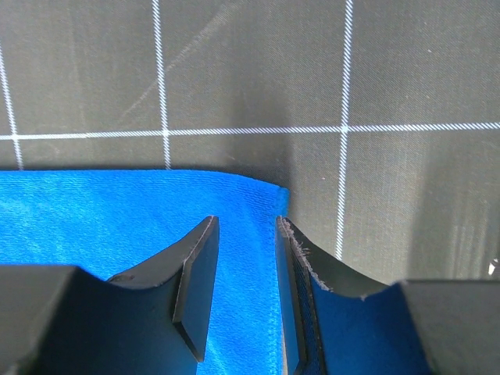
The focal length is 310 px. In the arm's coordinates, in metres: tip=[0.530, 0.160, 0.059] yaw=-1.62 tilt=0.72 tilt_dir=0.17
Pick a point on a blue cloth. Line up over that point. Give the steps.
Blue cloth: at (101, 222)
Where the gripper would land: (255, 209)
Error right in the picture ≈ -0.103 m
Error up in the picture ≈ -0.015 m
Picture right, in the arm's axes = (cos(yaw), sin(yaw)) = (cos(-1.62), sin(-1.62)) = (-0.049, -0.999)
Picture up, in the arm's axes = (-sin(yaw), cos(yaw)) = (0.999, -0.049)
Move = error right × picture right + error up × picture up = -0.103 × (-0.049, -0.999) + (-0.015) × (0.999, -0.049) = (-0.010, 0.104) m
Goal = tip + move = (0.530, 0.160) + (-0.010, 0.104) = (0.520, 0.264) m
Length of the move = √((-0.010)² + 0.104²) = 0.104 m
Lined up before moving (within 0.02 m)? 0.104 ≥ 0.02, so no
